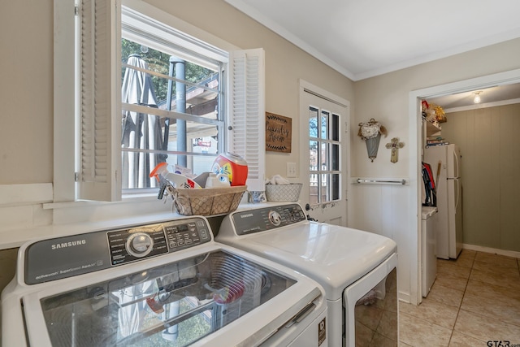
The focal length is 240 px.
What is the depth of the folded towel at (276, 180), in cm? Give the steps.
Edge pixels: (265, 182), (290, 182)
Real size ≈ 17.2 cm
Apparent size = 290 − 265 = 25 px
Distance from the camera = focal length × real size / apparent size = 240 × 17.2 / 25 = 165.1 cm
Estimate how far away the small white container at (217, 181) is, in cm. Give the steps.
Edge pixels: (205, 185), (230, 185)
Real size ≈ 12.4 cm
Apparent size = 230 − 205 = 25 px
Distance from the camera = focal length × real size / apparent size = 240 × 12.4 / 25 = 119.0 cm
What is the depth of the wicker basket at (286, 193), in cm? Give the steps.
Edge pixels: (265, 193), (301, 192)
Real size ≈ 23.7 cm
Apparent size = √((301 − 265)² + (193 − 192)²) = 36 px
Distance from the camera = focal length × real size / apparent size = 240 × 23.7 / 36 = 158.0 cm
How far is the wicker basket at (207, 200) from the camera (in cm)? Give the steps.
Edge pixels: (169, 192), (246, 190)
Real size ≈ 35.5 cm
Apparent size = √((246 − 169)² + (192 − 190)²) = 77 px
Distance from the camera = focal length × real size / apparent size = 240 × 35.5 / 77 = 110.6 cm
